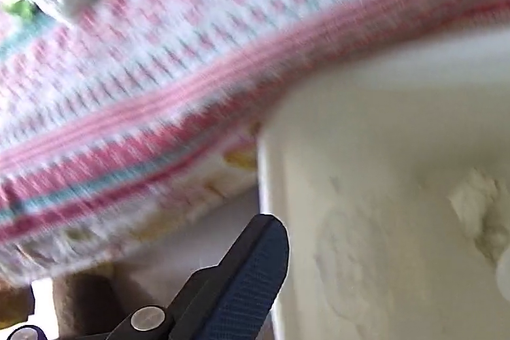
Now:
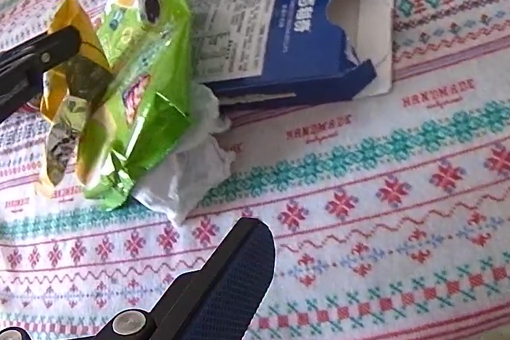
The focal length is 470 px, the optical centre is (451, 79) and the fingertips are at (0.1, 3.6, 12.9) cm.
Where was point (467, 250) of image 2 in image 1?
out of view
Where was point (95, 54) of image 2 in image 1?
out of view
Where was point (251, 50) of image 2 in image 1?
out of view
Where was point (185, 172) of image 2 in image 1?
out of view
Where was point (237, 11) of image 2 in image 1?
out of view
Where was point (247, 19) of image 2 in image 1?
out of view
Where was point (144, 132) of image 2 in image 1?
out of view
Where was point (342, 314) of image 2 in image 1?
[173, 60]
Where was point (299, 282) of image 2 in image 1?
[146, 39]
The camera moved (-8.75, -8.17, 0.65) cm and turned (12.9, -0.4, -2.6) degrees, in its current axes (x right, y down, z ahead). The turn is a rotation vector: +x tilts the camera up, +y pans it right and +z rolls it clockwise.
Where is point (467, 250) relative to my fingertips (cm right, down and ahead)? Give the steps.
Same point in image 1: out of view, so can't triangulate
Depth ≈ 20.9 cm
Right of the camera ≈ 0.7 cm
Down from the camera ≈ 8.0 cm
From the fingertips = (right, down, depth) - fingertips = (0.7, 8.0, 20.9) - (0.1, 3.6, 12.9) = (0.6, 4.4, 8.0) cm
If I closed now, would that point be between the fingertips? no
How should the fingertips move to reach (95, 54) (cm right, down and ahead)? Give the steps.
Same point in image 1: out of view, so can't triangulate
Depth ≈ 23.2 cm
Right of the camera ≈ -22.2 cm
Down from the camera ≈ -1.5 cm
From the fingertips = (right, down, depth) - fingertips = (-22.2, -1.5, 23.2) - (0.1, 3.6, 12.9) = (-22.3, -5.1, 10.3) cm
If I closed now, would that point be between the fingertips? no
